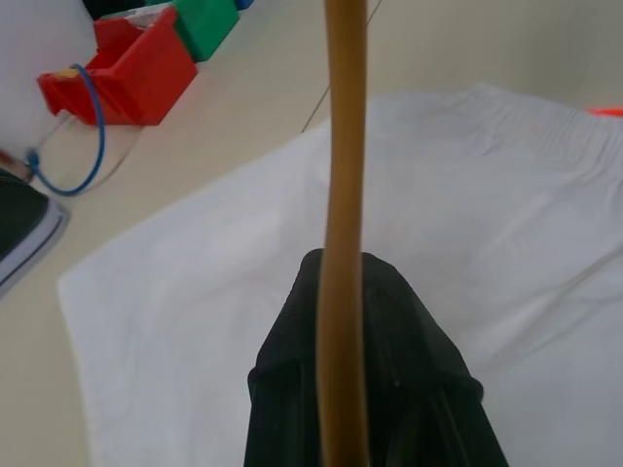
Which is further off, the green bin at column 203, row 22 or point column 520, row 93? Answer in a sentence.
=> The green bin at column 203, row 22 sits farther back.
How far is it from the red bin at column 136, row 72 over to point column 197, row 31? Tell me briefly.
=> Straight line: 11.5 cm.
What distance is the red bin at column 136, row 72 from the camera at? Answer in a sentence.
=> Its depth is about 38.8 cm.
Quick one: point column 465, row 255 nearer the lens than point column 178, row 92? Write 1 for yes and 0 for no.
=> 1
